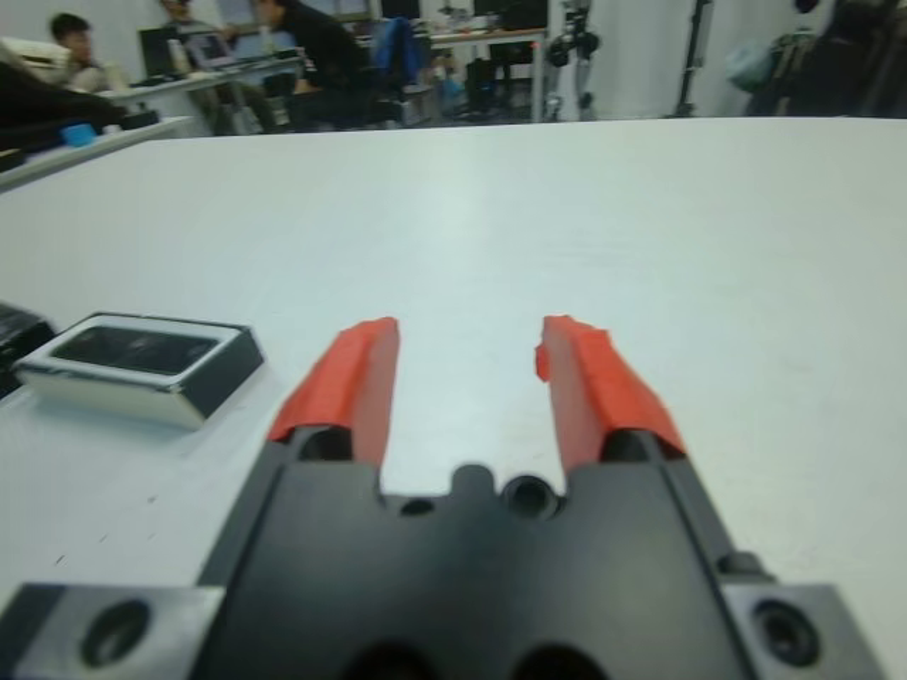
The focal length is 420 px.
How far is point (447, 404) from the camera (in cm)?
17.9
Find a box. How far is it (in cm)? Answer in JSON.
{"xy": [85, 388], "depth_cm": 18.6}
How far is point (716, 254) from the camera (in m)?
0.258
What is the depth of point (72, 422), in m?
0.190
